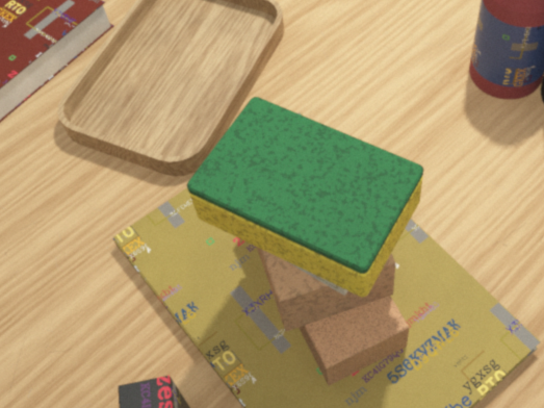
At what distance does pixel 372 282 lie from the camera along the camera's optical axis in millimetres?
380

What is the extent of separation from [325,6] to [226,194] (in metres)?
0.308

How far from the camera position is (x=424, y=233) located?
50.6cm

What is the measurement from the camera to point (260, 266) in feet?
1.658

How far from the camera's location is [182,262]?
1.683 feet

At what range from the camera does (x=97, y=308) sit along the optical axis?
1.688 feet

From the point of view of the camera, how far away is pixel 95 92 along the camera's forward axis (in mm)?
608

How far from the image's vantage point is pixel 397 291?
486 mm

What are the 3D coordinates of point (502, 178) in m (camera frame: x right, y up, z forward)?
(0.164, 0.018, 0.535)

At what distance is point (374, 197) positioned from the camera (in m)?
0.374

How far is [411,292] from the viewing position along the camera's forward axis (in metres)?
0.485

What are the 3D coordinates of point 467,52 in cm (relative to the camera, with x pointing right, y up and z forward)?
(15.5, 12.0, 59.8)

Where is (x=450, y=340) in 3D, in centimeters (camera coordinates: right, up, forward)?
(11.0, -8.4, 46.5)
